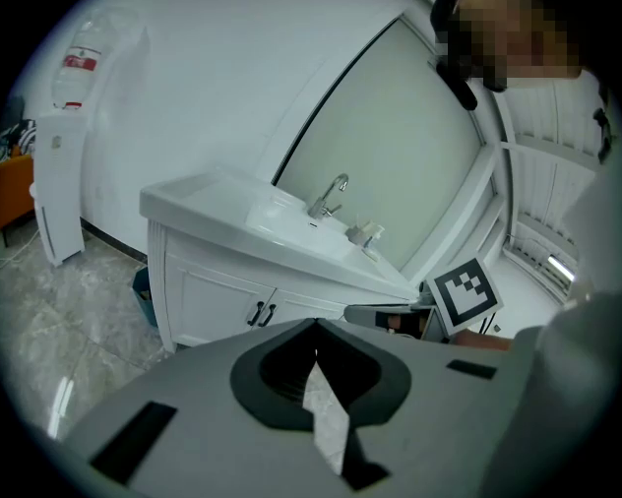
Which one is more in the foreground, point x=393, y=194 or point x=244, y=183?
Point x=244, y=183 is the nearer one.

The sink at x=289, y=218 to point x=241, y=259, how far? Answer in cm.
Looks like 38.7cm.

Camera distance of the sink at x=289, y=218? Answer in cm.
66.5cm, roughly.

What's the spatial distance between point x=244, y=183 and point x=330, y=162? Answer in cm.
51.7cm or so.

From this vantage point, how far off is point x=241, y=259? Answer in cm.
It's 31.8cm away.

Along the viewing direction, how far away is point x=210, y=136? Answer in cm.
The camera is 49.5cm from point x=210, y=136.

If you stretched a string from point x=323, y=326 straight to point x=393, y=194, how long would it be? Answer in cm.
I'd say 119.7cm.

